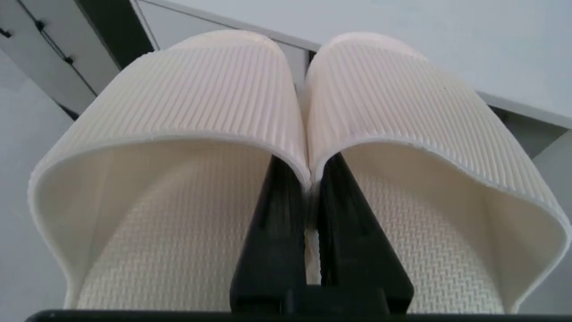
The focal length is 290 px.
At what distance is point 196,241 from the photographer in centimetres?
13.4

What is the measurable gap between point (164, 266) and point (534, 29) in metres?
0.415

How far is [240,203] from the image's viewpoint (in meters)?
0.142

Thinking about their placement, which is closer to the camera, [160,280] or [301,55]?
[160,280]

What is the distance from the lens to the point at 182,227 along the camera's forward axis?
13.8 centimetres

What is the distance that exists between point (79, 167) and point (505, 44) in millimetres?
383

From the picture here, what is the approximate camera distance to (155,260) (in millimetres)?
131

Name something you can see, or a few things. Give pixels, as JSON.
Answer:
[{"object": "cream slippers", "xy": [206, 98]}]

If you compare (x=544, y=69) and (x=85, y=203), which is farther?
(x=544, y=69)

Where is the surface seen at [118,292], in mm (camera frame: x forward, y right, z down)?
(124, -69, 57)

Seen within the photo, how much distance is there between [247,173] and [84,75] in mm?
906

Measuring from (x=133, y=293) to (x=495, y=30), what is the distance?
1.320 ft

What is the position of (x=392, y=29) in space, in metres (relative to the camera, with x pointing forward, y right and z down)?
(0.324, 0.122, -0.142)

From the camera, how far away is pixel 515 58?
0.945 feet

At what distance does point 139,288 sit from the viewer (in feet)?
0.409

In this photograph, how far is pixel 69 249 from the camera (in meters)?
0.121

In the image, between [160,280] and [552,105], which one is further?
[552,105]

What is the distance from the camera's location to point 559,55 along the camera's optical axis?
0.287 metres
